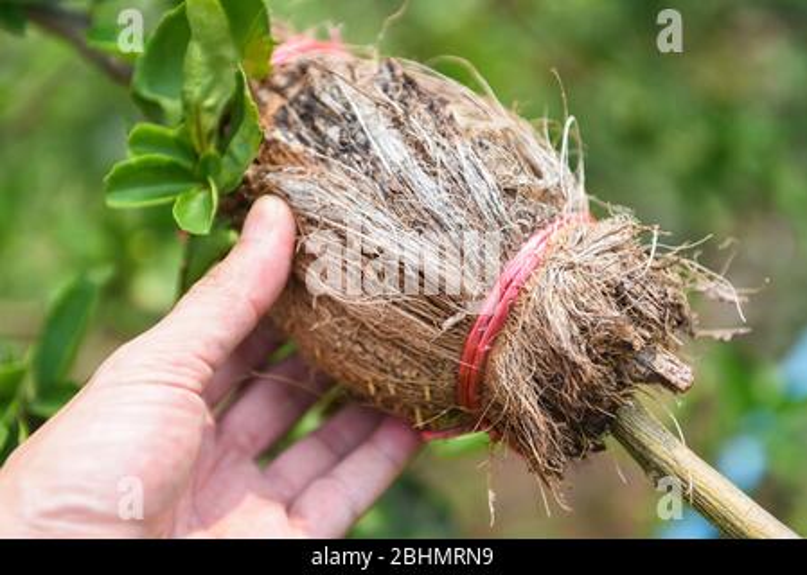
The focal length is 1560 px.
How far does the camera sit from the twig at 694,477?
456 mm, roughly.
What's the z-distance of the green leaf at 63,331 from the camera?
It's about 548 mm away.
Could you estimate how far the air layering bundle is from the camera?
475 mm.
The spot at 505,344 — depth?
Its depth is about 471 mm.
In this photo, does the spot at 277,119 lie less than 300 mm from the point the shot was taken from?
No.
